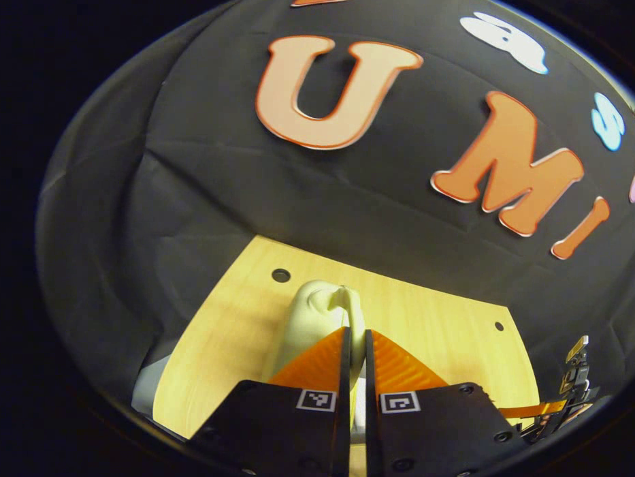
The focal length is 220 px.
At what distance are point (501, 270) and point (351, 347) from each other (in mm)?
750

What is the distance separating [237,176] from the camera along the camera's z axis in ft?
1.929

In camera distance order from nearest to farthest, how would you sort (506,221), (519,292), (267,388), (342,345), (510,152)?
(267,388) → (342,345) → (510,152) → (506,221) → (519,292)

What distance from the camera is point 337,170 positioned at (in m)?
0.490

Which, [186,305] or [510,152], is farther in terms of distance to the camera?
[186,305]

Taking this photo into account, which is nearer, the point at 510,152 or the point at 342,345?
the point at 342,345

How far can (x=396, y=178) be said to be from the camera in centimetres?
44.9

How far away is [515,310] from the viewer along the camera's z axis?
69.5 centimetres

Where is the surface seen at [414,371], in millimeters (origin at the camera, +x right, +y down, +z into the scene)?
(44, 75, 80)

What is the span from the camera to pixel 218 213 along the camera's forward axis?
2.371ft

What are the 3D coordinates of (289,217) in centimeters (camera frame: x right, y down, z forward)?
(-8.6, -7.1, 65.6)

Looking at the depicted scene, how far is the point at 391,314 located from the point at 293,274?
344mm

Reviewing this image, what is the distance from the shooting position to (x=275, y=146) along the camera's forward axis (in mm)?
503

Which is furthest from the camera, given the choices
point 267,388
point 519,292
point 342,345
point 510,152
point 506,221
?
point 519,292

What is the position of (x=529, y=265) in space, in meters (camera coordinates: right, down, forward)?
(0.749, 0.109, 0.496)

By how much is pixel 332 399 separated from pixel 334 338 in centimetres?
6.5

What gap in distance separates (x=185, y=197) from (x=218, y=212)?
146mm

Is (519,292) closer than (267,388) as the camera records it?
No

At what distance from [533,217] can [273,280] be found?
78.9 centimetres

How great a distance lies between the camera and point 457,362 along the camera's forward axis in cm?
49.7

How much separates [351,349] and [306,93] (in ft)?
1.669

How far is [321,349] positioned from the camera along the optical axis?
0.373ft

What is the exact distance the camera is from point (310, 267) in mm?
724
